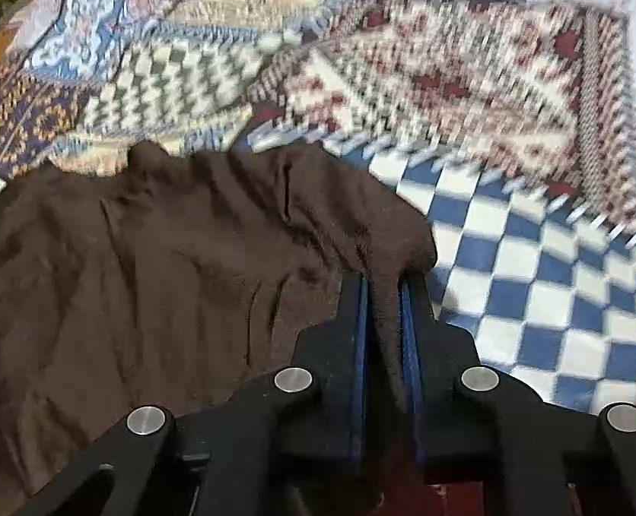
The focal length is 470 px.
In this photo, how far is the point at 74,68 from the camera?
43.3 centimetres

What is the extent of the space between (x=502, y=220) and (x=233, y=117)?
15.4 cm

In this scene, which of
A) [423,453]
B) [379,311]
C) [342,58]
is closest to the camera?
[423,453]

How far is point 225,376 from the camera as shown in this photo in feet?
0.49

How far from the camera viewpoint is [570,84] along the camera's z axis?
251mm

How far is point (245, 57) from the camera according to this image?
29.8 cm

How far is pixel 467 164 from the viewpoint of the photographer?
0.607ft

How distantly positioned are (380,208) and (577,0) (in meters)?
0.28

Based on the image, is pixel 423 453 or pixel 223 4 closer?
pixel 423 453

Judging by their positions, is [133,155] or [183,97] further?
[183,97]

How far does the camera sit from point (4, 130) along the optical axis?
41.5 centimetres

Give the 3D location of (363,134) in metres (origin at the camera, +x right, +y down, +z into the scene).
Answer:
(0.020, -0.055, 0.204)

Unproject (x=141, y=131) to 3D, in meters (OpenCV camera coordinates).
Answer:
(-0.131, -0.088, 0.320)

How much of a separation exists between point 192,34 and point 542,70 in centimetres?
28.8

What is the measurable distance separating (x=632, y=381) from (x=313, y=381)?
110mm

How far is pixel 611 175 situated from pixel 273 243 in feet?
0.56

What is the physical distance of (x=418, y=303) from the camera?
112 mm

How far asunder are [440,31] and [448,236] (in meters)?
0.22

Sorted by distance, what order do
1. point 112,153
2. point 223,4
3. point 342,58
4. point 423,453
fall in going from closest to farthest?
point 423,453 < point 342,58 < point 112,153 < point 223,4

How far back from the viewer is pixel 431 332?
99 mm

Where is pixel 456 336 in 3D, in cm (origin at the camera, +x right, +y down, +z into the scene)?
(2.9, 1.7, 9.7)

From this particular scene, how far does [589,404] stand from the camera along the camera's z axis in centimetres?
12.8

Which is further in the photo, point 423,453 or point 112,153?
point 112,153
